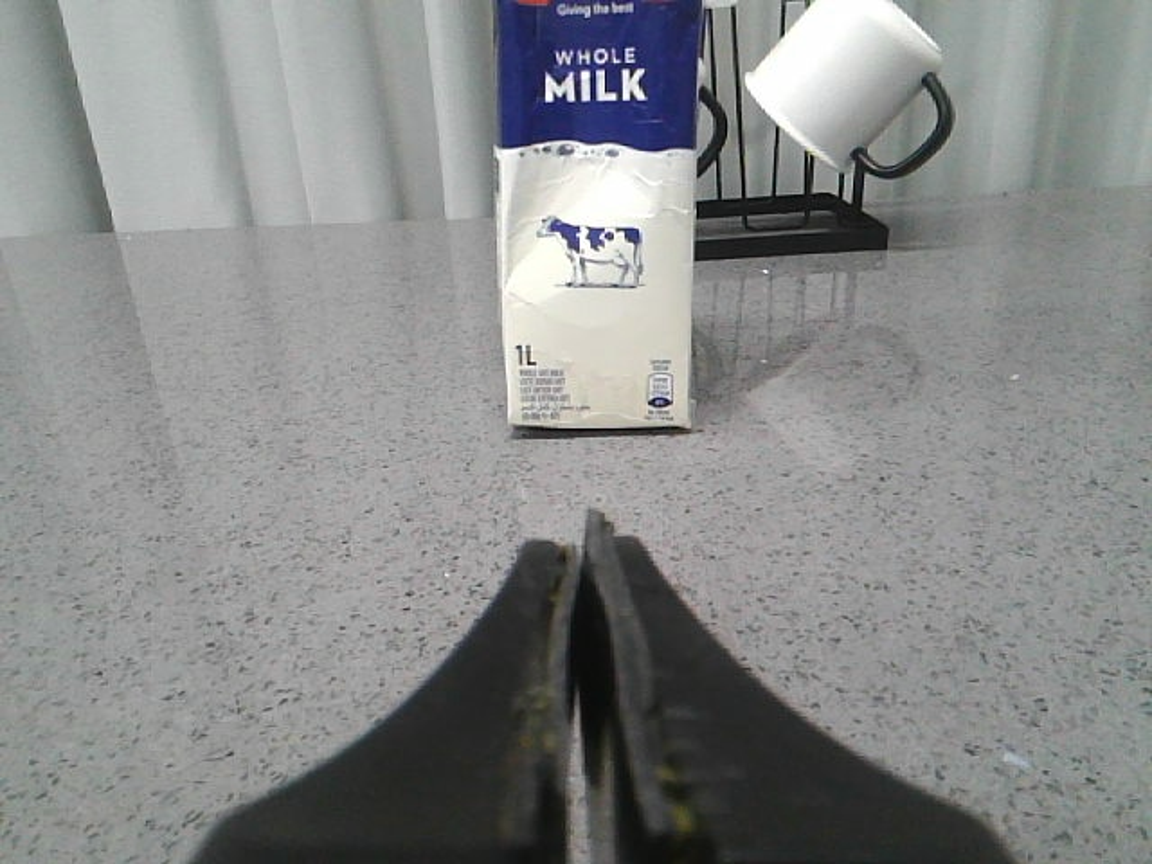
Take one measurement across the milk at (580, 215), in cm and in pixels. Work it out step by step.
Physical span ≈ 7.2 cm
Edges: (497, 215), (693, 215)
Span in pixels = 693 - 497 = 196 px
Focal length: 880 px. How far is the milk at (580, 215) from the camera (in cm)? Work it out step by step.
Depth = focal length · physical span / span in pixels = 880 · 7.2 / 196 = 32.3 cm
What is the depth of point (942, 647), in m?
0.23
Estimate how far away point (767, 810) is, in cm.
6.1
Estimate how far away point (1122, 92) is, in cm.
73.9
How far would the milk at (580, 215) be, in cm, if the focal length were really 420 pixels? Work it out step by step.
Depth = focal length · physical span / span in pixels = 420 · 7.2 / 196 = 15.4 cm
